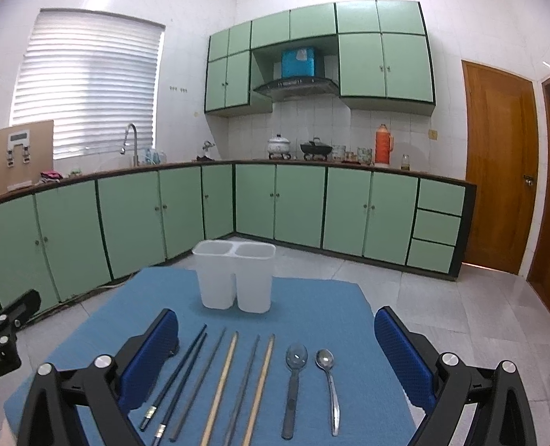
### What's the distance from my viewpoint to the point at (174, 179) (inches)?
66.8

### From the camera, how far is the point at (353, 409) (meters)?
0.222

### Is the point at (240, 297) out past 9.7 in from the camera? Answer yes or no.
yes

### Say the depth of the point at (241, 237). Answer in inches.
95.4

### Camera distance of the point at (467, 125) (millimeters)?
1561

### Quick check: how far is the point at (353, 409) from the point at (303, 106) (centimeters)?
260.0

